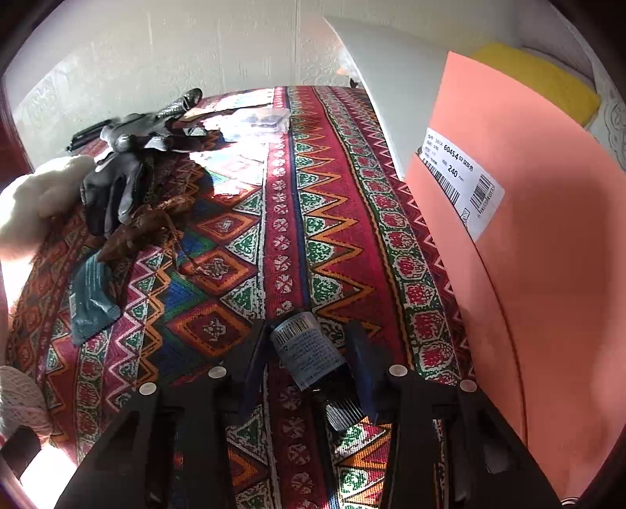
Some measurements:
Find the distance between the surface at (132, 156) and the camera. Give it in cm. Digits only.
18.7
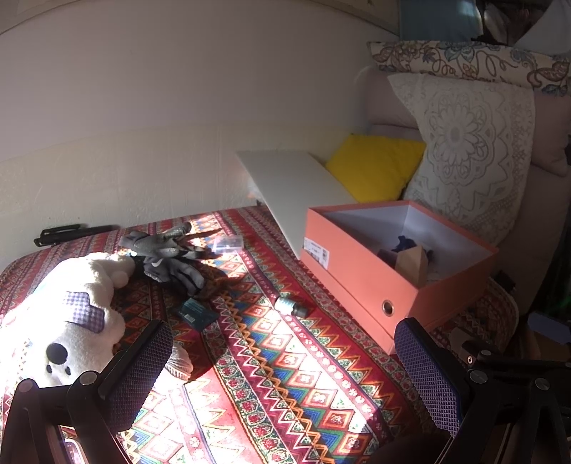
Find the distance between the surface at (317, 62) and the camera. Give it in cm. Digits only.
83.1
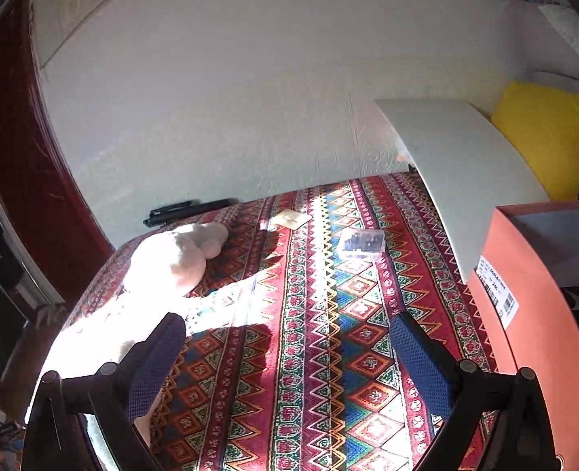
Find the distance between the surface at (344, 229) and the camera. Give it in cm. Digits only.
46.5
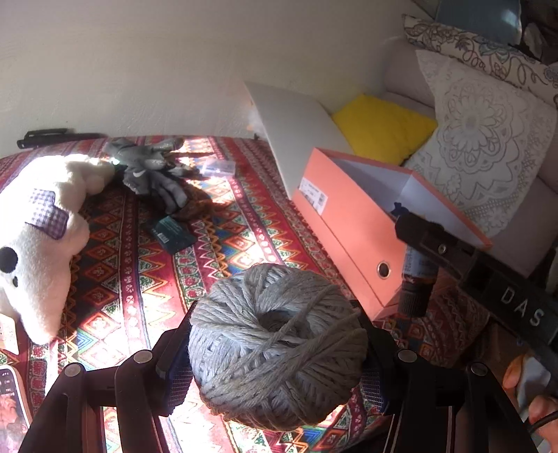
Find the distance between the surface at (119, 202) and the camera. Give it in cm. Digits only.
34.8
